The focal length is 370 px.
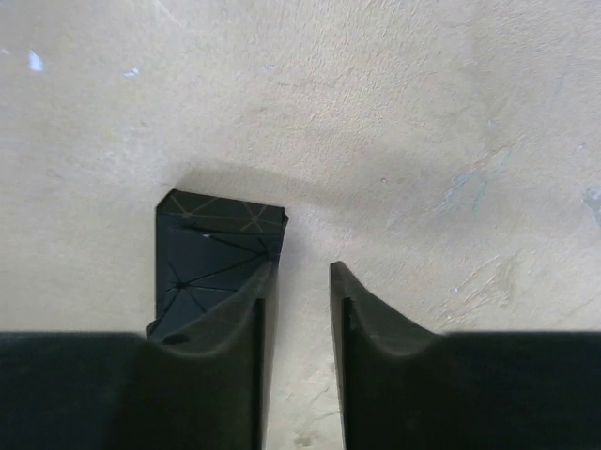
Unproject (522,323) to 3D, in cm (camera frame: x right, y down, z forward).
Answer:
(13.0, 5.7, 22.0)

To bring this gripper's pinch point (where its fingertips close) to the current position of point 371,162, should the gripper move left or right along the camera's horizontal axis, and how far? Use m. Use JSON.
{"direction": "right", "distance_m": 0.031}

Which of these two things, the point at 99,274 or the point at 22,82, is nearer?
the point at 22,82

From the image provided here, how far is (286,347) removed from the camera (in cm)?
22.1

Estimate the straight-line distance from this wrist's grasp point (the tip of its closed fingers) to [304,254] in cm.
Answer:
4.2

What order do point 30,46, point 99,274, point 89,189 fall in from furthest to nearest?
1. point 99,274
2. point 89,189
3. point 30,46

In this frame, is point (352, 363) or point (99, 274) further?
point (99, 274)

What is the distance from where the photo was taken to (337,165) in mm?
170

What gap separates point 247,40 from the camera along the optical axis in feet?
0.473

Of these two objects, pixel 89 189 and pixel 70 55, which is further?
pixel 89 189

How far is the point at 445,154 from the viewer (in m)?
0.169

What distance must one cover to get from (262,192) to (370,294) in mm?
86

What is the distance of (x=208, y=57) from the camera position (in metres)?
0.147

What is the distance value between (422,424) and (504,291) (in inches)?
7.52

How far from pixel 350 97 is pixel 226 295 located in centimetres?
9.9

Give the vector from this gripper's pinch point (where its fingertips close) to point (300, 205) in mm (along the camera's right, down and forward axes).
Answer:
(-2, -27, 29)

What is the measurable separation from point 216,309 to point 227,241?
0.186 feet

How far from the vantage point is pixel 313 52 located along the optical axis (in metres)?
0.147

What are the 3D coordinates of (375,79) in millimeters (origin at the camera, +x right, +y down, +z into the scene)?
(28, -63, 153)

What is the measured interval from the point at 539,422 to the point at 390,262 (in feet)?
0.550

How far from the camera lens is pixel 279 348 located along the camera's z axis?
22.1 cm

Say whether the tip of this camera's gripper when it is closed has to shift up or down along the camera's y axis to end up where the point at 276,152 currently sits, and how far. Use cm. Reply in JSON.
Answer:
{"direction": "up", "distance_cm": 5.1}

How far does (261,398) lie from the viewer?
0.311 feet

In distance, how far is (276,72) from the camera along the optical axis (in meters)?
0.150

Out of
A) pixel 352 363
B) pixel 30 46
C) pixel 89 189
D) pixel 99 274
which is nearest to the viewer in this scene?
pixel 352 363

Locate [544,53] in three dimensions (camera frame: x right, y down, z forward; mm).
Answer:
(98, -73, 150)

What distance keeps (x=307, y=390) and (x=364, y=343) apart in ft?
0.618
